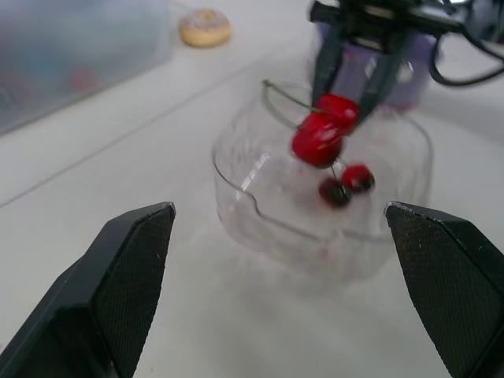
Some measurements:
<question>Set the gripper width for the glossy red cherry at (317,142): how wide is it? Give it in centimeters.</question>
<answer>3.1 centimeters</answer>
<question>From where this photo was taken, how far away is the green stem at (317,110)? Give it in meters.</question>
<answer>0.197 meters</answer>
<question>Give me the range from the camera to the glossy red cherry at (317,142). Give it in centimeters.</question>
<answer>19.3 centimeters</answer>
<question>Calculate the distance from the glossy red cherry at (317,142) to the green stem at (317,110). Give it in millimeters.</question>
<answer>21 millimeters</answer>
